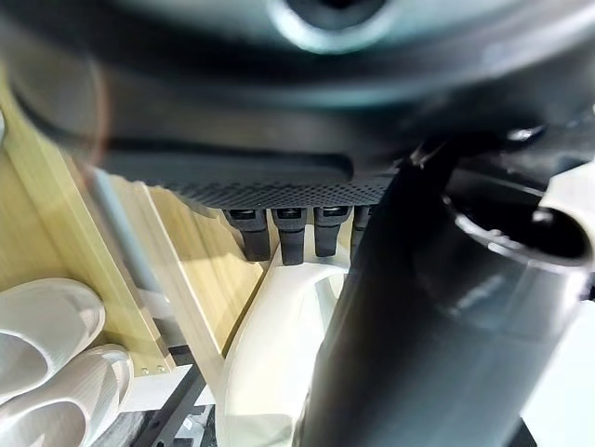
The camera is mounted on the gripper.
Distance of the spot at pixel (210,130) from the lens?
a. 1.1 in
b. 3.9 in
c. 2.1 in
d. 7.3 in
c. 2.1 in
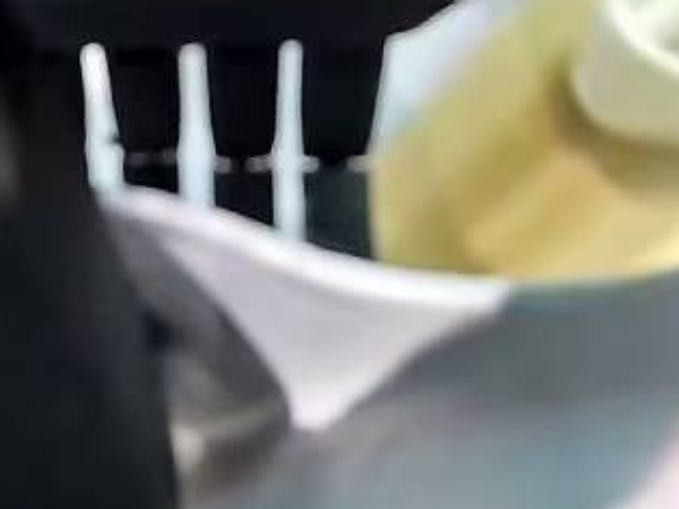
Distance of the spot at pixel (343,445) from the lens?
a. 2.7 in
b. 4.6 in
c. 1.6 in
b. 4.6 in
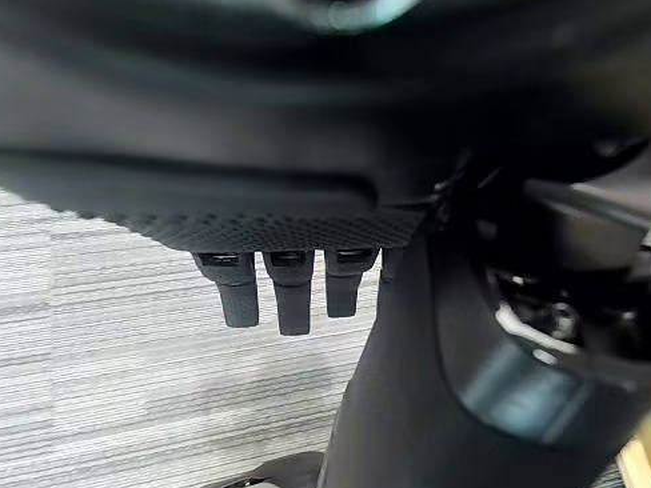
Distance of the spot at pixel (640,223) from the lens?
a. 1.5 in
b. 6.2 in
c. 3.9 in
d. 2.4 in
d. 2.4 in
